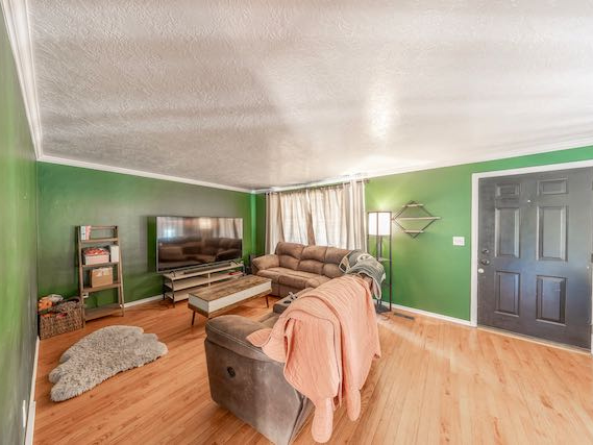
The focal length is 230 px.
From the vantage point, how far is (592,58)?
1.24 meters

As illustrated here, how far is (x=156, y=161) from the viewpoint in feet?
10.9

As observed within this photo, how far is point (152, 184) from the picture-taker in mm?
4058

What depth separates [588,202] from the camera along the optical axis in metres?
2.35

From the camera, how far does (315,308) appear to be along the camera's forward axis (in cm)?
129

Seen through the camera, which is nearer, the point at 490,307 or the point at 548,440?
the point at 548,440

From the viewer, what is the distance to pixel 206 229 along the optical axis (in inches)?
177

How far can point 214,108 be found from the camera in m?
1.83

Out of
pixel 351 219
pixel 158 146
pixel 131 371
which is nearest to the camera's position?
pixel 131 371

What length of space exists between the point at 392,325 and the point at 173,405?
2.64 meters

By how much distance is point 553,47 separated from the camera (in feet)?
3.81

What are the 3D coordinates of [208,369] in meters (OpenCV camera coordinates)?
(-0.66, 1.11, 1.73)

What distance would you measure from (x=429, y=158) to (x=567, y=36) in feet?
6.92

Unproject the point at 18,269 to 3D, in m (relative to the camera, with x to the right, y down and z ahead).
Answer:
(-1.59, 0.27, 1.34)

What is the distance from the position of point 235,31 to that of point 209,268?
13.6 ft

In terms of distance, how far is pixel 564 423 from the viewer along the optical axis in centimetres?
156

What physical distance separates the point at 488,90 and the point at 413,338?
265 centimetres

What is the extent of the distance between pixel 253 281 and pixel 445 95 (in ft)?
10.6

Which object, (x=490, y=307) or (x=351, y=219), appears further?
(x=351, y=219)

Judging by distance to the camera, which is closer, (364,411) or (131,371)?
(364,411)

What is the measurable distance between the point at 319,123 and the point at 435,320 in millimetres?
3187

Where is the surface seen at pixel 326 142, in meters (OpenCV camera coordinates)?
(0.35, -0.90, 2.54)

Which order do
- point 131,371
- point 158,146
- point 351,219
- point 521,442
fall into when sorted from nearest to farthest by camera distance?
point 521,442, point 131,371, point 158,146, point 351,219
